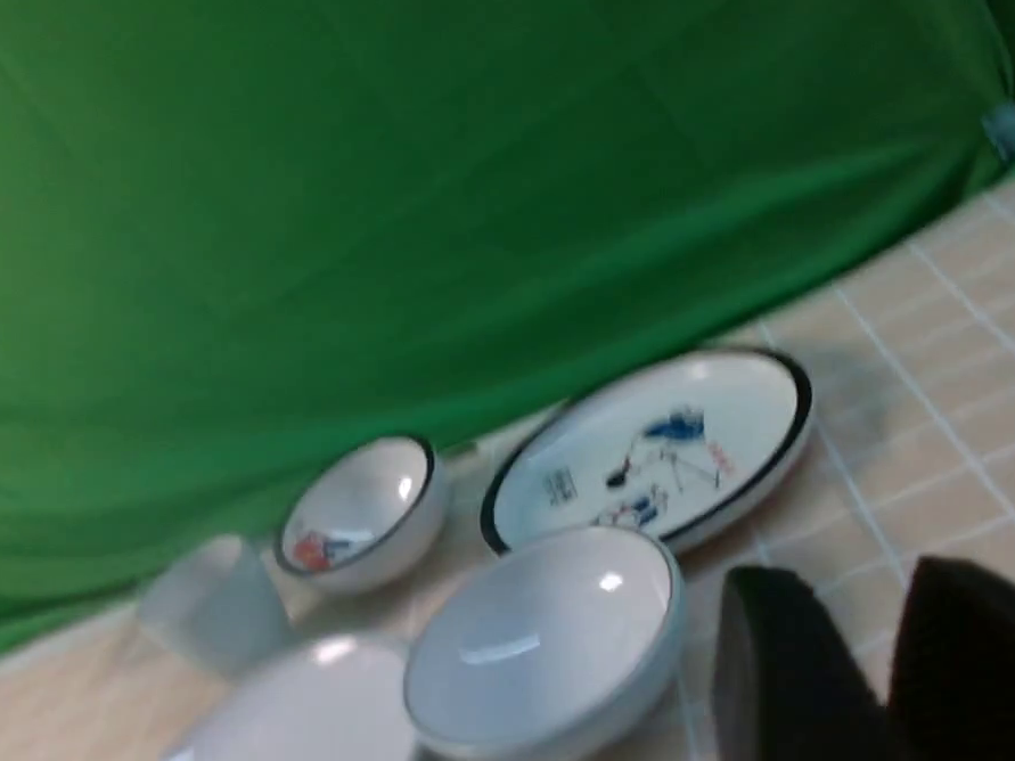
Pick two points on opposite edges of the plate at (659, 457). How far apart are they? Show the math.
True span ≈ 18.5 cm
Edges: (486, 538), (811, 393)
Span in pixels = √((811 − 486)² + (538 − 393)²) = 356 px
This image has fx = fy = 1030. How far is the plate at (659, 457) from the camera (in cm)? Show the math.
Distance from the camera = focal length × true span / span in pixels = 1030 × 18.5 / 356 = 53.5 cm
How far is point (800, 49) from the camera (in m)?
0.61
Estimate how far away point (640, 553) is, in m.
0.44
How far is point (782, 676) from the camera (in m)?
0.09
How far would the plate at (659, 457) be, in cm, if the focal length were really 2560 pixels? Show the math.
Distance from the camera = focal length × true span / span in pixels = 2560 × 18.5 / 356 = 133.0 cm
